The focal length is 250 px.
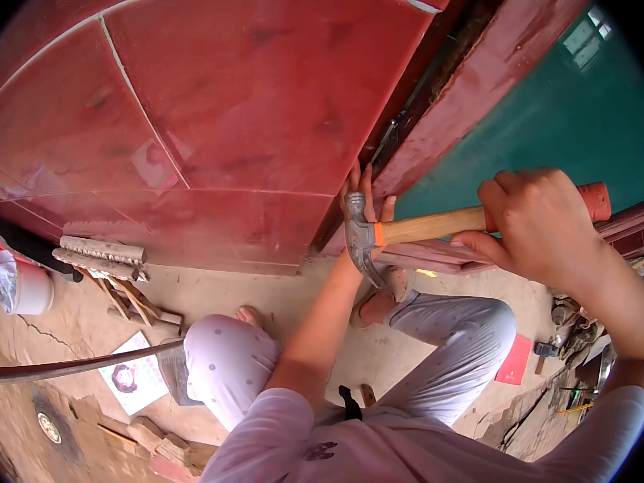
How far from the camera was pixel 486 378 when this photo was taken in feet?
1.250

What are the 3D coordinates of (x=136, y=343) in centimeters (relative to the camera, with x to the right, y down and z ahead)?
(-65.6, 35.8, 63.8)

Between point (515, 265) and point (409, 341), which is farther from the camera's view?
point (409, 341)

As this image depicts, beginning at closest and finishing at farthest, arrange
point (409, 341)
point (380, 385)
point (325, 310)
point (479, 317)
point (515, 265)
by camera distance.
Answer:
point (515, 265)
point (325, 310)
point (479, 317)
point (380, 385)
point (409, 341)

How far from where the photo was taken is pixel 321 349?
34.9 centimetres

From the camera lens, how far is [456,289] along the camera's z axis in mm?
910

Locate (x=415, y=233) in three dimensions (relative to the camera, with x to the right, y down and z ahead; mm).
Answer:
(91, -9, 229)

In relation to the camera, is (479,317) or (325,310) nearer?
(325,310)

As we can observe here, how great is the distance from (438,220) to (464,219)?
2.5 cm

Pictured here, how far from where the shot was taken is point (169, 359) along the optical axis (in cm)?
58.3

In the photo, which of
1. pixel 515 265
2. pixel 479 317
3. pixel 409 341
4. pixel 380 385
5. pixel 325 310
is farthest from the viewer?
pixel 409 341

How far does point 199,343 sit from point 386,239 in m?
0.273

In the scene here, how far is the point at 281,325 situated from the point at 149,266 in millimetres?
543

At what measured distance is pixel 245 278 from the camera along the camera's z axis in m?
0.781

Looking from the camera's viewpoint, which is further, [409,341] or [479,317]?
[409,341]

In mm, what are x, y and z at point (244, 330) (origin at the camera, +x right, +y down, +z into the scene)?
(-114, 131, 334)

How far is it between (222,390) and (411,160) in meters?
0.380

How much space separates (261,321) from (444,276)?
73.7 centimetres

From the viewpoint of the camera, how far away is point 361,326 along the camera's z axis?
799 mm

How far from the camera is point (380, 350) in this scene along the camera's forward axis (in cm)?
79.9

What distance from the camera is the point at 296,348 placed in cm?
35.0

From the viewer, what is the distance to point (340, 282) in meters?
0.384

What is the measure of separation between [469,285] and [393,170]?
0.899 metres
